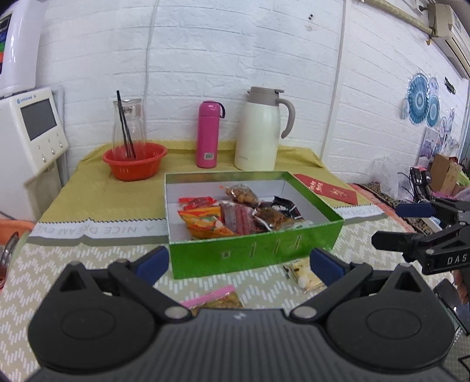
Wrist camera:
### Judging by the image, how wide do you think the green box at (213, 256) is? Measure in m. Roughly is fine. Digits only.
0.31

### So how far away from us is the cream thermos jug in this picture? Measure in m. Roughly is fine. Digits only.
0.62

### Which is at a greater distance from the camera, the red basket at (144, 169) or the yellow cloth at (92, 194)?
red basket

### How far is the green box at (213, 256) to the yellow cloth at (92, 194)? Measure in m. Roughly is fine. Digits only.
0.37

